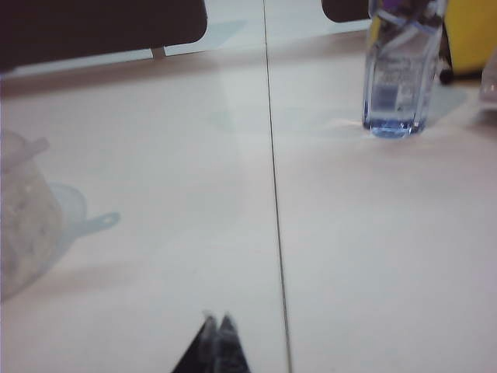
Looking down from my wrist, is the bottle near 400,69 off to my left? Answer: no
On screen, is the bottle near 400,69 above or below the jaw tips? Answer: above
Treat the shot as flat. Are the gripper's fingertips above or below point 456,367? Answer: above
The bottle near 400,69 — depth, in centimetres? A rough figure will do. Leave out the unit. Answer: 32
